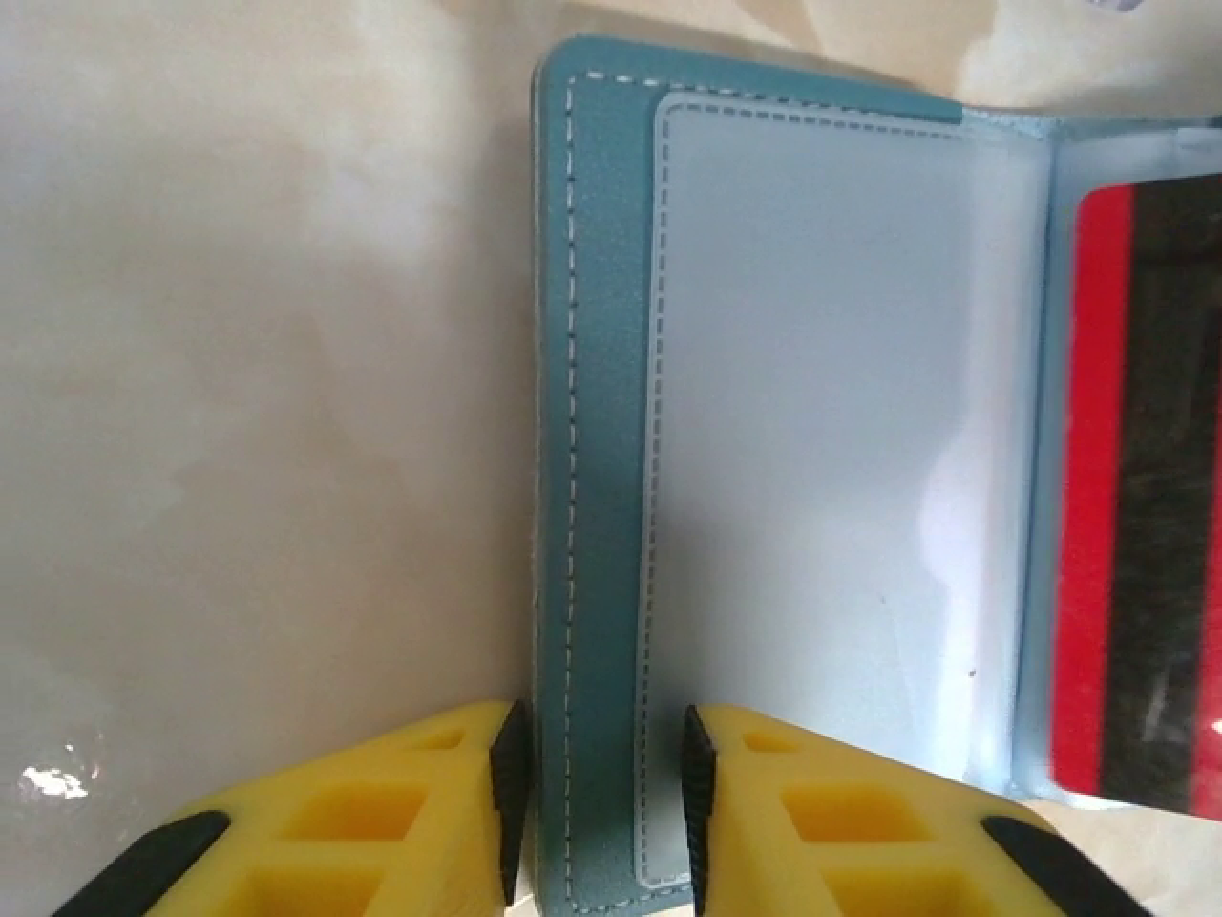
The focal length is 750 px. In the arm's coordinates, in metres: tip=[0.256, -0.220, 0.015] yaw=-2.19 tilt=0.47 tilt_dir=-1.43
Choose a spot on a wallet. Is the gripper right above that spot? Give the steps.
Wallet: at (821, 287)
Where the gripper would land: (604, 739)
Offset right in the picture ≈ 0.027 m
Offset up in the picture ≈ 0.056 m
Picture right, in the arm's axes = (cos(yaw), sin(yaw)) = (cos(-2.19), sin(-2.19)) = (-0.580, -0.814)
Picture up, in the arm's axes = (-sin(yaw), cos(yaw)) = (0.814, -0.580)
Move = offset right × picture right + offset up × picture up = 0.027 × (-0.580, -0.814) + 0.056 × (0.814, -0.580) = (0.030, -0.054) m
Goal = tip + move = (0.256, -0.220) + (0.030, -0.054) = (0.286, -0.274) m
Length of the move = √(0.030² + (-0.054)²) = 0.062 m
Lined up (within 0.02 m)? 0.062 ≥ 0.02, so no
